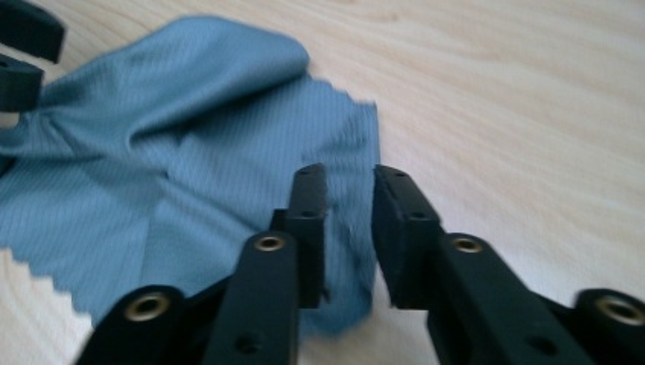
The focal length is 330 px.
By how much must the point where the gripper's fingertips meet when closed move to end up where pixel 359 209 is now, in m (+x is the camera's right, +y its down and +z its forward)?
(0.005, 0.003, 0.008)

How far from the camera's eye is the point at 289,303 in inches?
2.15

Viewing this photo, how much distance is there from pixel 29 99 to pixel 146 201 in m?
0.063

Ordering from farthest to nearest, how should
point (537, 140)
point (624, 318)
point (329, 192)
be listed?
point (537, 140) > point (329, 192) > point (624, 318)

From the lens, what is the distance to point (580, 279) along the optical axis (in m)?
0.124

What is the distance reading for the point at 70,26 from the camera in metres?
0.219

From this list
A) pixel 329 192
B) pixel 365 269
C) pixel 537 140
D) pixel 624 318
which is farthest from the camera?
pixel 537 140

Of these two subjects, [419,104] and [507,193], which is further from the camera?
[419,104]

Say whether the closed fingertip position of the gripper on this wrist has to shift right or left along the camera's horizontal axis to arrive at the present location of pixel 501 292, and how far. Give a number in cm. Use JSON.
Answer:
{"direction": "right", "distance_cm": 2.2}

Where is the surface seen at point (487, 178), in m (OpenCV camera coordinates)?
(0.074, -0.002, 0.147)

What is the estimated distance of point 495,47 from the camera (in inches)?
7.37

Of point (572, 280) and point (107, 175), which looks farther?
point (107, 175)

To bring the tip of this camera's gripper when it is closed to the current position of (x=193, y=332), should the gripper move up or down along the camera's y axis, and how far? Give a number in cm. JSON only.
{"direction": "down", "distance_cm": 2.0}

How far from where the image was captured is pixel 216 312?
0.064 meters

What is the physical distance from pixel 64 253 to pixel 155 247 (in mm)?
43

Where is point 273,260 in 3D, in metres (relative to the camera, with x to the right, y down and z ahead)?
(-0.010, 0.016, 0.065)

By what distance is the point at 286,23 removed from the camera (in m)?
0.208

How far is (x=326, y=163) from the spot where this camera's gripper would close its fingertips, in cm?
3.3

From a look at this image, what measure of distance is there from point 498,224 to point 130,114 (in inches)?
6.76

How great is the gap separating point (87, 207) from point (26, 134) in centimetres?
5.4

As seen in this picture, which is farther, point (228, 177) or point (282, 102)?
point (282, 102)

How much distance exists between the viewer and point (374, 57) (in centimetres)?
18.9

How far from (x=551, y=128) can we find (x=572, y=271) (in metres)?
0.070

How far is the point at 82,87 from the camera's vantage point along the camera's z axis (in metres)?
0.163

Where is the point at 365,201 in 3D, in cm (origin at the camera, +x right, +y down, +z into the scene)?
(1.6, 0.7, 12.3)

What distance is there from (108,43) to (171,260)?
0.171 metres

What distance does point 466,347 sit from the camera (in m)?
0.056
